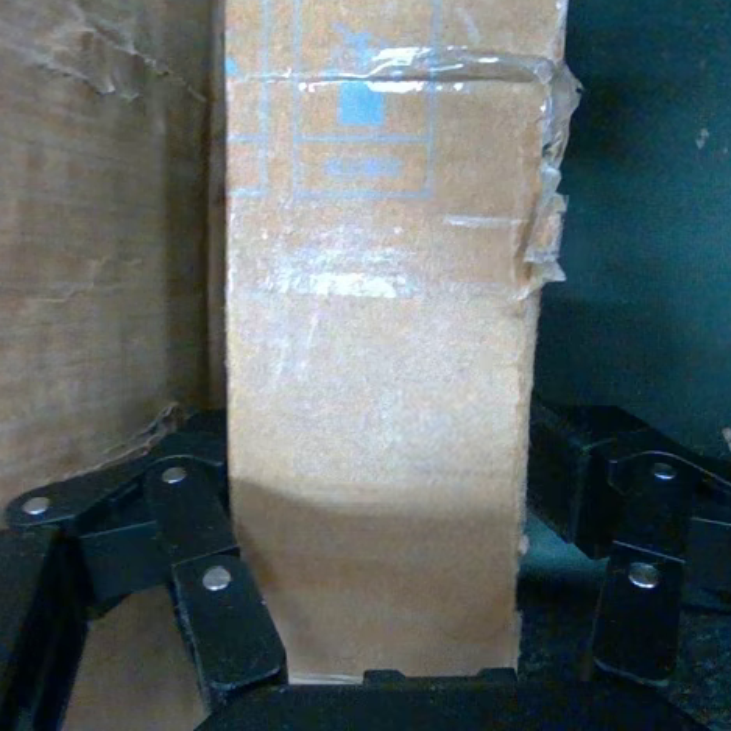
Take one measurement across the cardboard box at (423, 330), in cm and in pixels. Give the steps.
Physical span ~ 5.4 cm
Opposite edges: (225, 330), (535, 330)
Span in the image = 535 - 225 = 310 px
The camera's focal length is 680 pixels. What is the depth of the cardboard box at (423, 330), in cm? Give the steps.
Distance = focal length * physical span / span in the image = 680 * 5.4 / 310 = 11.8 cm
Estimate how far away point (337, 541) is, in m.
0.12
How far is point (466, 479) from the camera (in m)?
0.12
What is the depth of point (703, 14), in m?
0.19
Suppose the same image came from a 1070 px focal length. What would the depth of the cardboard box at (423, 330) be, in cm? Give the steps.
Distance = focal length * physical span / span in the image = 1070 * 5.4 / 310 = 18.6 cm
